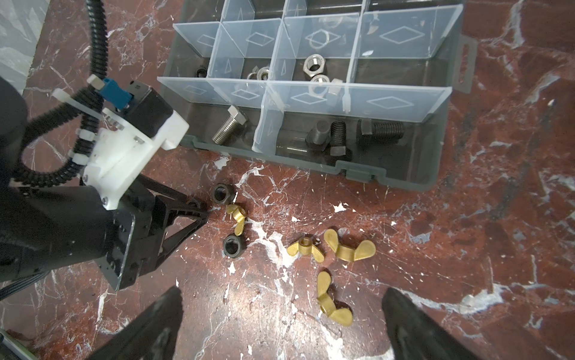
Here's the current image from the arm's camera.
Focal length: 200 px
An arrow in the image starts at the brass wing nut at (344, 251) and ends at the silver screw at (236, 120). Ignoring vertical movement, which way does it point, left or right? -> Left
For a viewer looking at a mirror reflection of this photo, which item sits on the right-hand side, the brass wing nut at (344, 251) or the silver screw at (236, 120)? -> The silver screw
